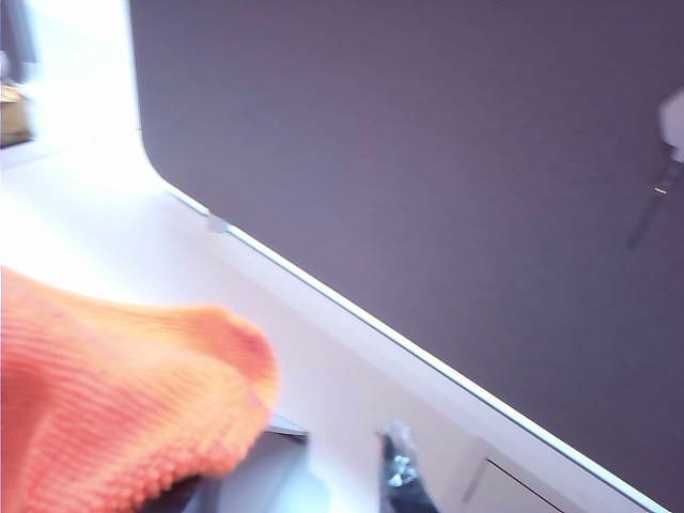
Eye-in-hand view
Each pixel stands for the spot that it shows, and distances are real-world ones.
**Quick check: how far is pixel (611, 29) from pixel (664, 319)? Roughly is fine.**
~154 mm.

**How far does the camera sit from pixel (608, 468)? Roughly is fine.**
~332 mm.

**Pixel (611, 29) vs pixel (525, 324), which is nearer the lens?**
Pixel (611, 29).

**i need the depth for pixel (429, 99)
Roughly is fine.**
~288 mm.

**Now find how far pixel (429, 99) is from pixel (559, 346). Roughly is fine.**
~176 mm.

